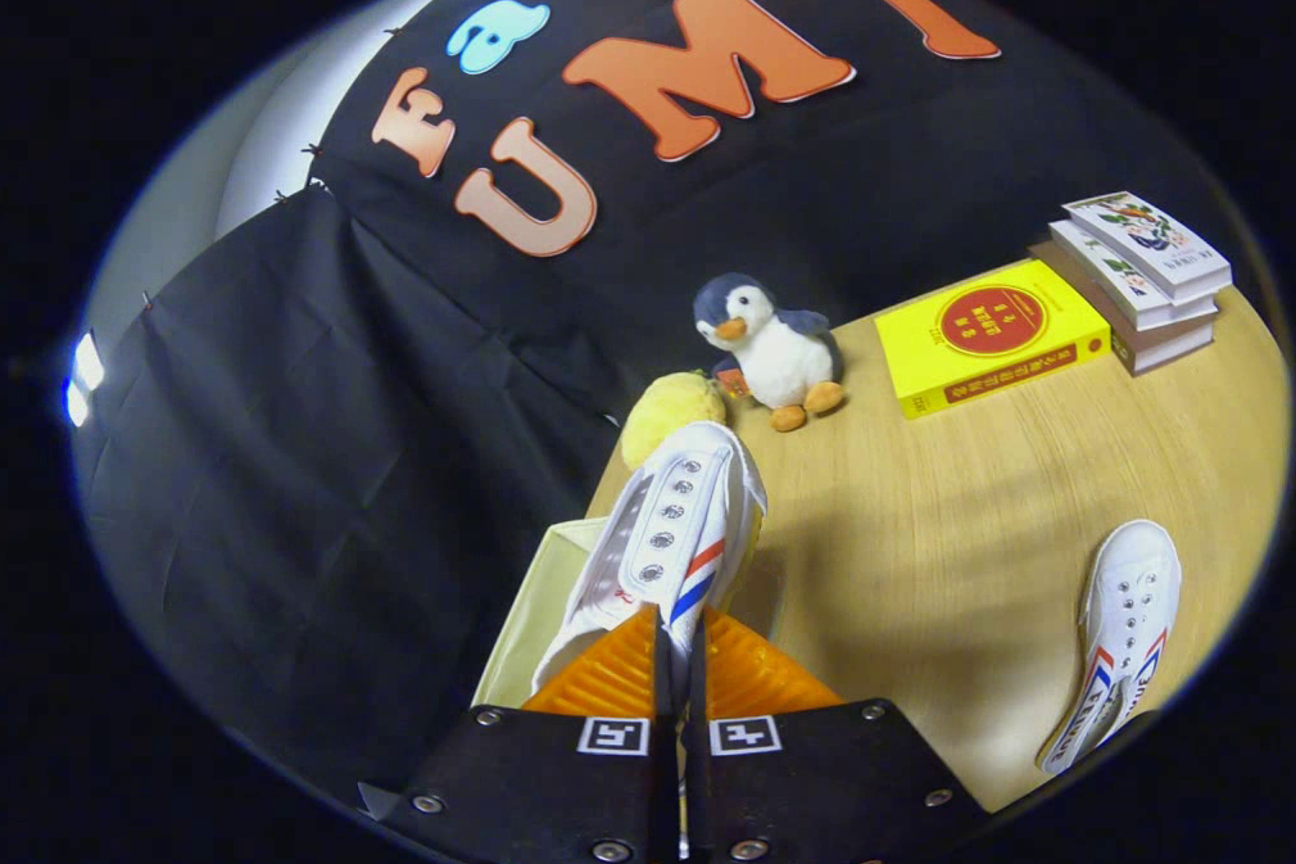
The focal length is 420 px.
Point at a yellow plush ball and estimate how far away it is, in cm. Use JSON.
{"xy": [679, 402], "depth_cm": 57.8}
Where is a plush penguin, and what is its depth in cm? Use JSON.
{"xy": [782, 344], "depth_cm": 49.9}
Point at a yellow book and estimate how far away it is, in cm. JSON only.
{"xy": [1009, 325], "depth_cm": 34.8}
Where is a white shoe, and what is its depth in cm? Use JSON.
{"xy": [690, 509], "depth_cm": 16.3}
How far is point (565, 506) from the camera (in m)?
1.115
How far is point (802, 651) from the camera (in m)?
0.322
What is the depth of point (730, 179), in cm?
55.5
